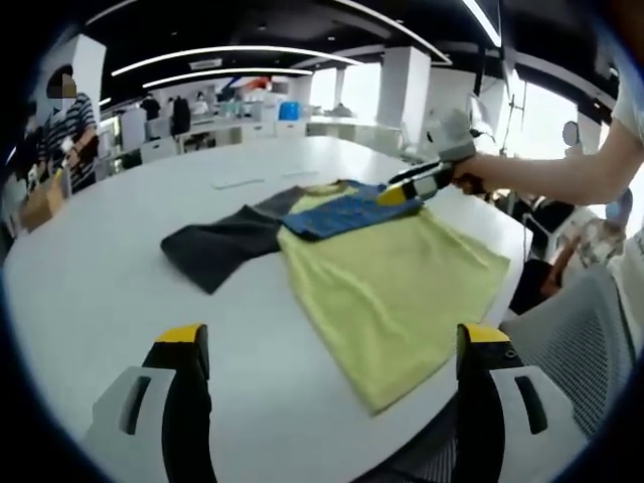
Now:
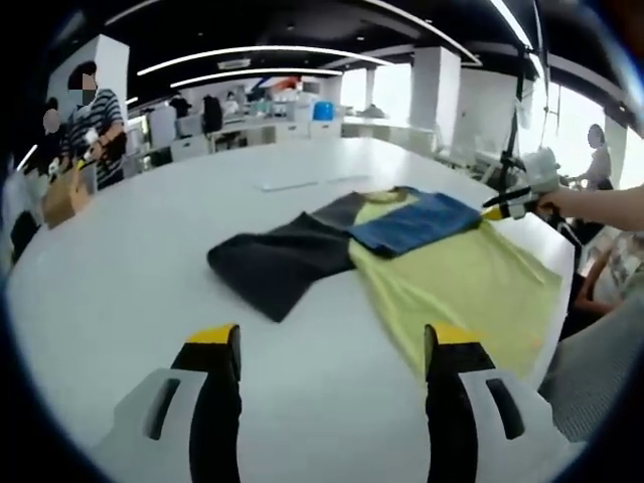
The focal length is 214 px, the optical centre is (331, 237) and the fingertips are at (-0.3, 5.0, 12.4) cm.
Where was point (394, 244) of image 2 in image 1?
[321, 229]
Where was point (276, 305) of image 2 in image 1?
[210, 281]
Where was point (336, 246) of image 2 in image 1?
[266, 232]
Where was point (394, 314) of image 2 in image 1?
[309, 290]
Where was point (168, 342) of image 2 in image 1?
[125, 328]
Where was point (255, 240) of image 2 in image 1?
[199, 230]
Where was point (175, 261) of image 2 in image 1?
[136, 251]
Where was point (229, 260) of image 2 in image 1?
[177, 246]
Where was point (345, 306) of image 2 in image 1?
[267, 282]
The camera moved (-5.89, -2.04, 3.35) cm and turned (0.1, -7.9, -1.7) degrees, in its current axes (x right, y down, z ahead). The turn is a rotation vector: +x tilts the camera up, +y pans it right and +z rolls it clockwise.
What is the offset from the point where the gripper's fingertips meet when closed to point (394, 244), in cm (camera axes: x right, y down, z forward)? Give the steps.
In image 1: (321, 229)
Lens distortion: small
With the camera's turn undone = (321, 229) rotated by (-0.1, 7.9, 1.7) degrees = (351, 229)
Disparity in x = 351 - 394 = -43 px
Pixels from centre = 351 - 331 = 20 px
Depth = (focal length · move right - pixels from centre · move ahead) / disparity = (214 · (-5.89) - 20 · 3.35) / (-43) = (-1260.46 - 67) / (-43) = -1327.46 / (-43) = 30.9 cm
Right of the camera ≈ 9.5 cm
Down from the camera ≈ 1.0 cm
From the fingertips = (right, down, depth) - fingertips = (9.5, 1.0, 30.9) - (-0.3, 5.0, 12.4) = (9.8, -4.0, 18.5) cm
Between the fingers? no
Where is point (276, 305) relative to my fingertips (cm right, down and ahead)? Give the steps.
In image 1: (210, 281)
Lens distortion: too large to triangulate
Depth by eye ≈ 21.5 cm
Right of the camera ≈ -5.8 cm
Down from the camera ≈ 7.2 cm
From the fingertips = (right, down, depth) - fingertips = (-5.8, 7.2, 21.5) - (-0.3, 5.0, 12.4) = (-5.5, 2.2, 9.1) cm
Between the fingers? no
